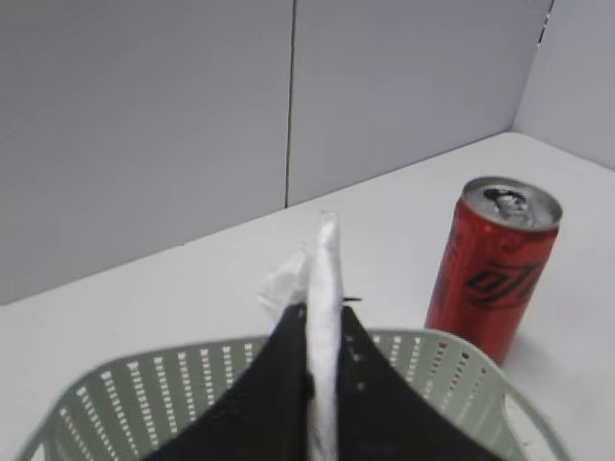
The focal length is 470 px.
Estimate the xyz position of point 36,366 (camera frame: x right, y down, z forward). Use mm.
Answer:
(-186, 102, 324)

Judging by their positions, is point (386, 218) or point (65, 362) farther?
point (386, 218)

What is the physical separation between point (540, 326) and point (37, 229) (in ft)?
1.290

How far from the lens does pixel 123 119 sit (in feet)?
1.142

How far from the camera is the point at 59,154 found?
0.333 metres

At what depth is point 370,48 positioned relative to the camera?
0.455m

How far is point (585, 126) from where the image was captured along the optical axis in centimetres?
61.3

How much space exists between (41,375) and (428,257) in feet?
1.058

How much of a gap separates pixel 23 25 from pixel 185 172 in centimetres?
15.6

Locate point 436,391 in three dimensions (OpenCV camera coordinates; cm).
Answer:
(6.9, 9.6, 25.9)

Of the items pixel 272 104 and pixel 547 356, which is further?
pixel 272 104

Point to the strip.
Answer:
(325, 287)

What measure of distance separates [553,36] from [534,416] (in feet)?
1.807

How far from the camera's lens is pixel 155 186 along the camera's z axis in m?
0.392

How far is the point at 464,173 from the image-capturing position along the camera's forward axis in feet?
1.907

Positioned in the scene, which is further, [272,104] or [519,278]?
[272,104]

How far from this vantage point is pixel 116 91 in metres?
0.335

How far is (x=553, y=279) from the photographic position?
42.6 cm
